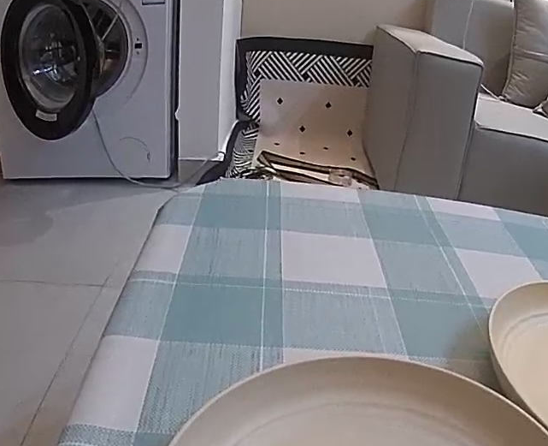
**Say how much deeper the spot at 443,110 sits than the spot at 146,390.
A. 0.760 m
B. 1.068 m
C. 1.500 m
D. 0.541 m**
B

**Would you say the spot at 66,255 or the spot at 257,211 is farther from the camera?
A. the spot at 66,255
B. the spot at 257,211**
A

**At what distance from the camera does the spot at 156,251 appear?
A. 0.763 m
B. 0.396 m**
B

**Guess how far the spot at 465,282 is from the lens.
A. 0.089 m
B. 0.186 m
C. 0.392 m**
C

